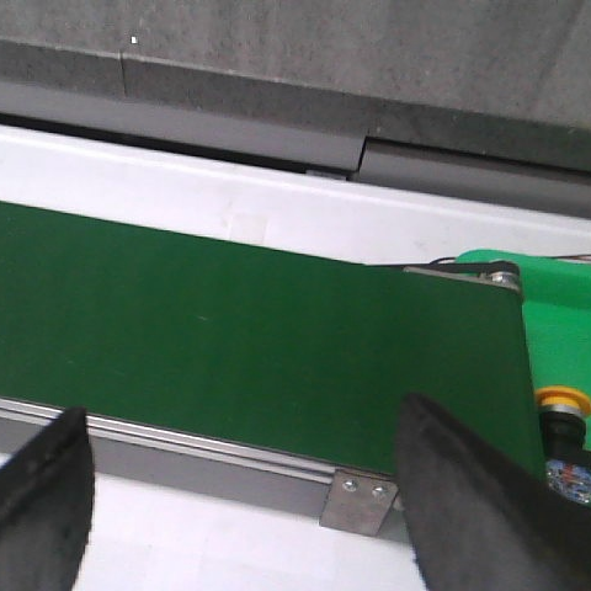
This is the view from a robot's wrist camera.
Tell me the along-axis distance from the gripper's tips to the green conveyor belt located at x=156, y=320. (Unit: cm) 24.5 centimetres
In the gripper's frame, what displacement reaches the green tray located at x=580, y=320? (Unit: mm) 262 millimetres right, 126 millimetres down, 341 millimetres forward
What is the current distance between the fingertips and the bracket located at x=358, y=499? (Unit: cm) 24.1 centimetres
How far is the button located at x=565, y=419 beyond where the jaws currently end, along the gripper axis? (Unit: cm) 23.3 centimetres
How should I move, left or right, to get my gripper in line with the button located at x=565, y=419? right
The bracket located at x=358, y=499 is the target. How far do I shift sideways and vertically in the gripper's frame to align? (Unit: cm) 6.1 centimetres right, 15.7 centimetres down
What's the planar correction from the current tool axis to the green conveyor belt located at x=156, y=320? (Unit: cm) 5.6 centimetres left, 8.4 centimetres down
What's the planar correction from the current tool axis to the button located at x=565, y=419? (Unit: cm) 20.0 centimetres right, 14.5 centimetres down
